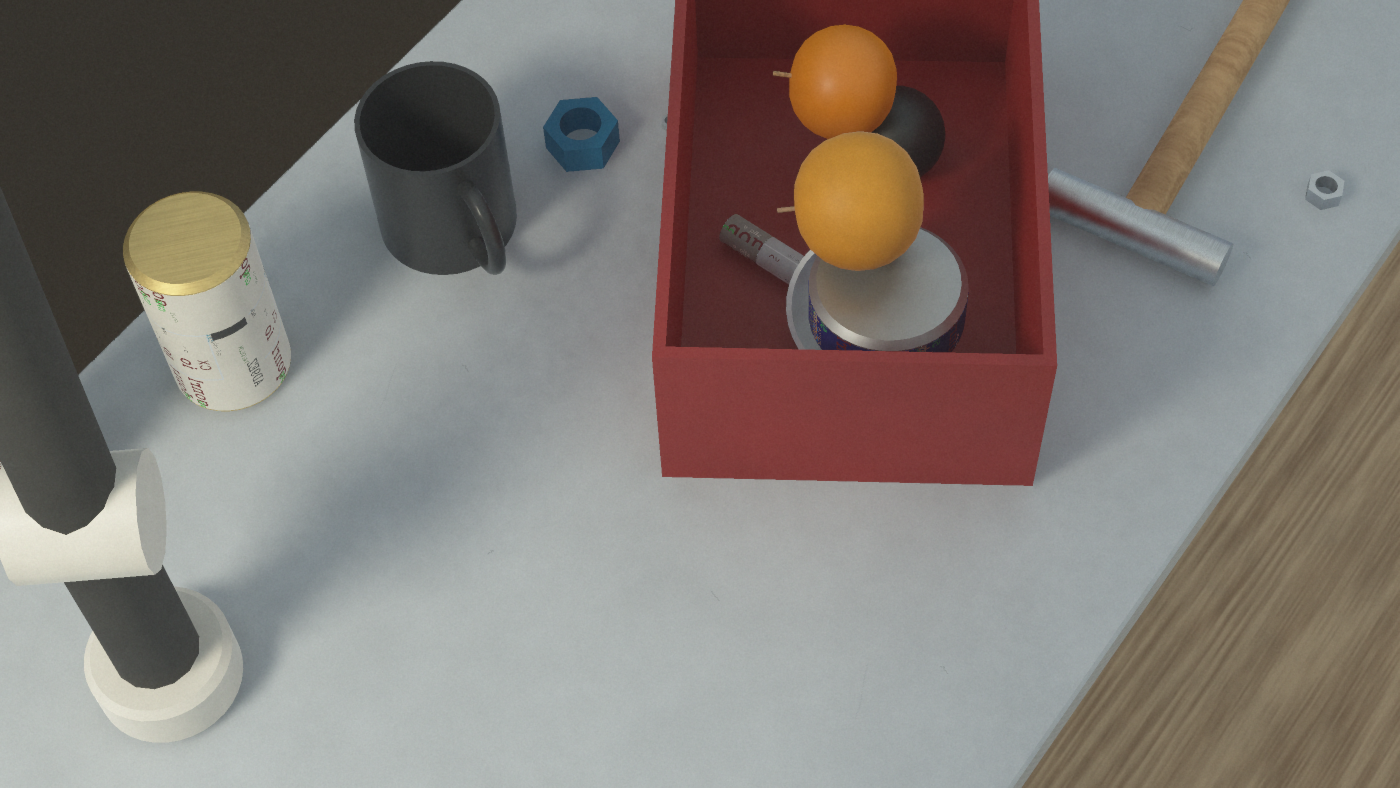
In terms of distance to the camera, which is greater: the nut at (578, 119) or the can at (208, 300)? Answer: The nut.
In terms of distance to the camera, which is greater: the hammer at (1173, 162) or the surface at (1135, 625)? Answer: The surface at (1135, 625).
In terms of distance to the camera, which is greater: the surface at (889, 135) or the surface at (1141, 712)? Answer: The surface at (1141, 712).
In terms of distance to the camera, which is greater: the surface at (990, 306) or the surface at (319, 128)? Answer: The surface at (319, 128).
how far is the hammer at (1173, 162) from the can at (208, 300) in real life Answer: About 0.55 m.
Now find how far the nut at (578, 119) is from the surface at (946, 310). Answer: About 0.28 m.
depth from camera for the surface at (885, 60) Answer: About 1.21 m.
